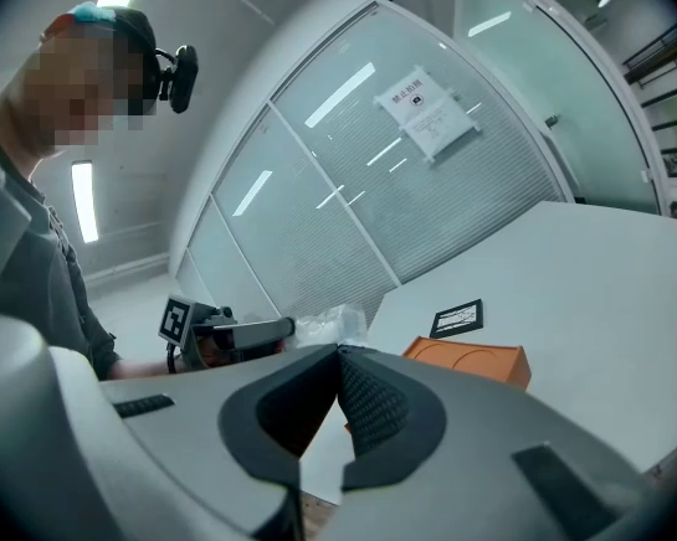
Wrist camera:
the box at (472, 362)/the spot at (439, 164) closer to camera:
The box at (472, 362).
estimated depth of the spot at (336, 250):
47.9 in.
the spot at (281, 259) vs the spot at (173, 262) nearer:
The spot at (281, 259).
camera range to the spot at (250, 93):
42.2 in.
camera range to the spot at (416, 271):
41.5 in.
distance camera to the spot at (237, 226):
61.1 in.
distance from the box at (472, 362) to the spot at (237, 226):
71.4 in.
